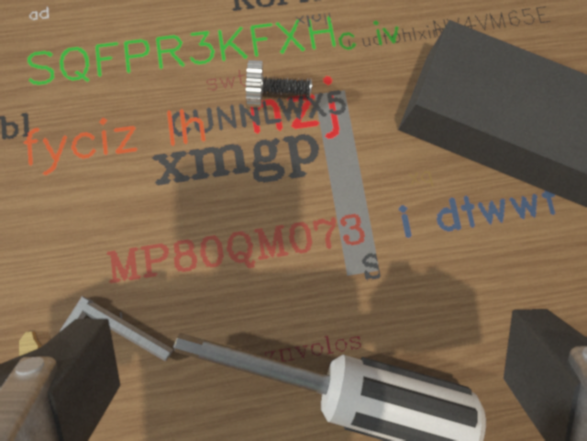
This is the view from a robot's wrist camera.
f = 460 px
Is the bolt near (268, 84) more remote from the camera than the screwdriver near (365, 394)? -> Yes.
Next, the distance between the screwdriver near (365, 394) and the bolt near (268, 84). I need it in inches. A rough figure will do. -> Close to 5 inches.
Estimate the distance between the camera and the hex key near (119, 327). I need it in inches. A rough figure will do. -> Around 7 inches.
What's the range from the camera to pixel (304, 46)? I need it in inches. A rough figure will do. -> It's about 8 inches away.
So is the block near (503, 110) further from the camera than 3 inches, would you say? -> Yes.
